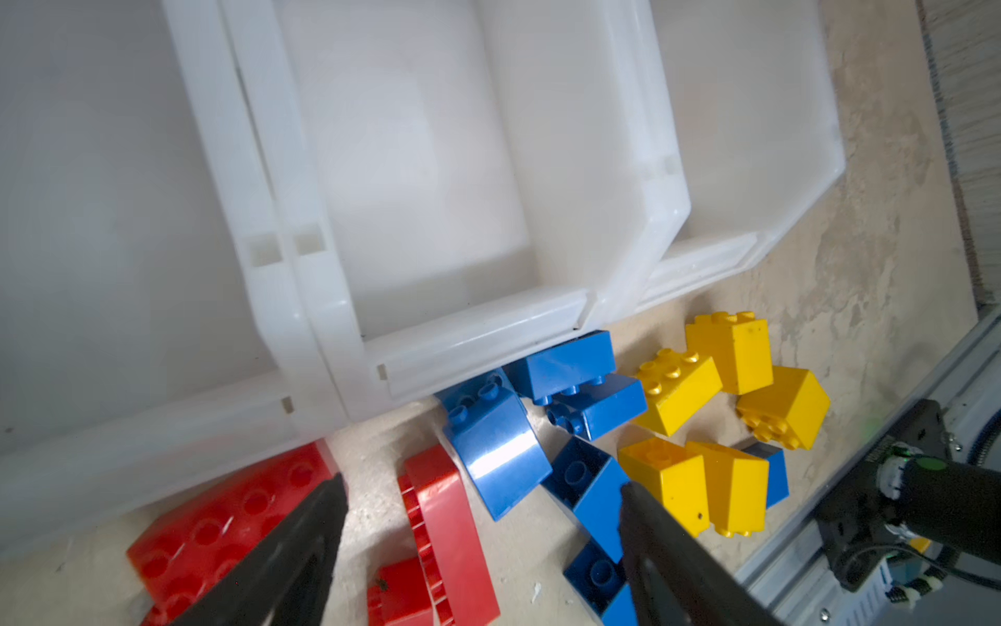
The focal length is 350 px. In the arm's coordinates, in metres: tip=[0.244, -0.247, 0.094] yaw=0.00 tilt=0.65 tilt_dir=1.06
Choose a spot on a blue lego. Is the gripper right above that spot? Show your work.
Blue lego: at (550, 372)
Spot straight below the gripper: (421, 430)
Gap right in the picture ≈ 0.053 m
Gap up in the picture ≈ 0.027 m
Picture right, in the arm's axes = (cos(yaw), sin(yaw)) = (cos(0.00), sin(0.00)) = (1.000, 0.000)
Picture up, in the arm's axes = (-sin(yaw), cos(yaw)) = (0.000, 1.000)
Move = gap right × picture right + gap up × picture up = 0.053 × (1.000, 0.000) + 0.027 × (0.000, 1.000) = (0.053, 0.027) m
New position = tip + move = (0.244, -0.247) + (0.053, 0.027) = (0.297, -0.220) m
Distance to move = √(0.053² + 0.027²) = 0.059 m
Lined up (within 0.02 m)? 0.059 ≥ 0.02, so no
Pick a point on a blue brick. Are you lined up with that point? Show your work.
Blue brick: at (585, 483)
Spot straight below the gripper: (421, 430)
Gap right in the picture ≈ 0.078 m
Gap up in the picture ≈ -0.026 m
Picture right, in the arm's axes = (cos(yaw), sin(yaw)) = (cos(0.00), sin(0.00)) = (1.000, 0.000)
Picture up, in the arm's axes = (-sin(yaw), cos(yaw)) = (0.000, 1.000)
Move = gap right × picture right + gap up × picture up = 0.078 × (1.000, 0.000) + (-0.026) × (0.000, 1.000) = (0.078, -0.026) m
New position = tip + move = (0.244, -0.247) + (0.078, -0.026) = (0.322, -0.273) m
Distance to move = √(0.078² + (-0.026)²) = 0.082 m
Lined up (within 0.02 m)? 0.082 ≥ 0.02, so no
